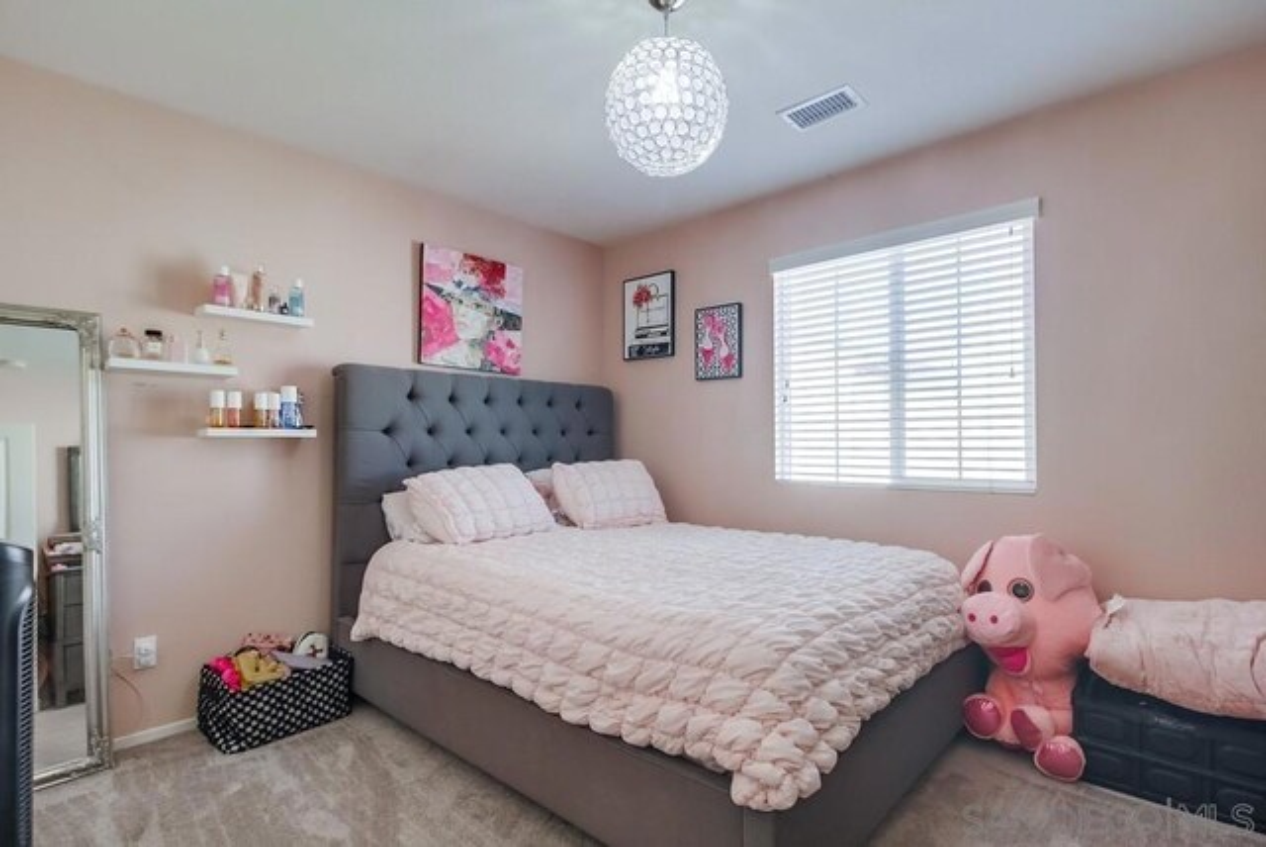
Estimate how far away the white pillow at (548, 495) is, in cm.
296.3
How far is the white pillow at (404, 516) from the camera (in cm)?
249.2
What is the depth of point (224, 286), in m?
2.22
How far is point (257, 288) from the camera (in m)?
2.31
